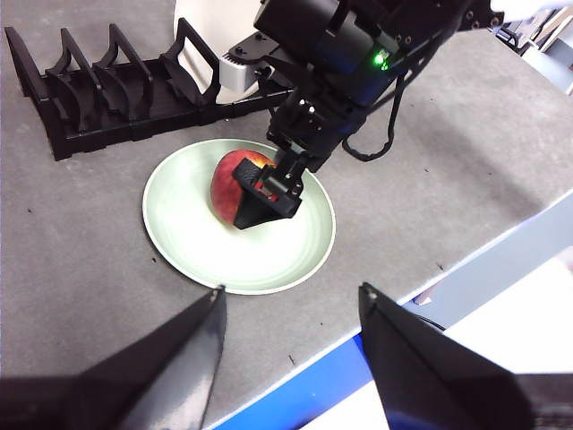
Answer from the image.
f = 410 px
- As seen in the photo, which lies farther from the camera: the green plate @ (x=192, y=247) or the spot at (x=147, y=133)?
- It's the spot at (x=147, y=133).
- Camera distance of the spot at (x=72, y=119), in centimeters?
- Roughly 43.9 cm.
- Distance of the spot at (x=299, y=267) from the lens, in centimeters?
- It's roughly 41.1 cm from the lens.
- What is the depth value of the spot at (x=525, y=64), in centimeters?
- About 87.1 cm.
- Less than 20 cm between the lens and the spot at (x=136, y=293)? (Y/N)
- N.
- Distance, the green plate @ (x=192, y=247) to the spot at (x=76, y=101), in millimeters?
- Just about 214 mm.
